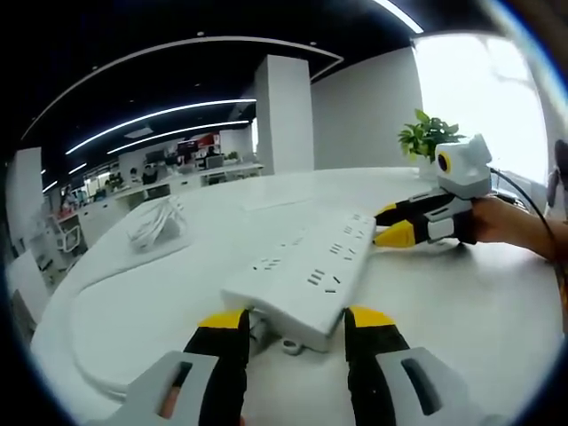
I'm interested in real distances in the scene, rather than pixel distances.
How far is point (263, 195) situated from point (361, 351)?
1.588ft

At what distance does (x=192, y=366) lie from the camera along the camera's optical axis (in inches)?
1.88

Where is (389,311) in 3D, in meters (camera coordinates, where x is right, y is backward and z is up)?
(0.078, -0.126, -0.072)

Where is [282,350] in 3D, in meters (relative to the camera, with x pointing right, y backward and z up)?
(-0.006, -0.103, -0.084)

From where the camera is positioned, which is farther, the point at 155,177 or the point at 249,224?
the point at 155,177

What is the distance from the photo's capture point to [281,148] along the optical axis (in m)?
2.55

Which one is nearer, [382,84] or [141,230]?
[141,230]

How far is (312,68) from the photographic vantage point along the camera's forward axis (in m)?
2.76

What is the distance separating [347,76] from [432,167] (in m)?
2.87

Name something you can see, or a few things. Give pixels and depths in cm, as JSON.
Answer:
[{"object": "pillar", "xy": [286, 120], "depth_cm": 243.8}, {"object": "potted green plant", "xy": [429, 138], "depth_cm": 63.4}, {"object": "long white power strip", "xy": [306, 271], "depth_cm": 13.1}]

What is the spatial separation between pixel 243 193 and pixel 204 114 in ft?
17.15

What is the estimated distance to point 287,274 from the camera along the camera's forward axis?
4.95 inches

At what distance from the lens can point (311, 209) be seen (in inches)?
14.89

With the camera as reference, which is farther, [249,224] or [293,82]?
[293,82]

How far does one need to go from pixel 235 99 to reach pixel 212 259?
4.90 m

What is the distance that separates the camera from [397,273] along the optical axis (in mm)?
167

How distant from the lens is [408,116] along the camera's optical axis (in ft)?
5.97

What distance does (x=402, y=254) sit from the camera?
200 mm
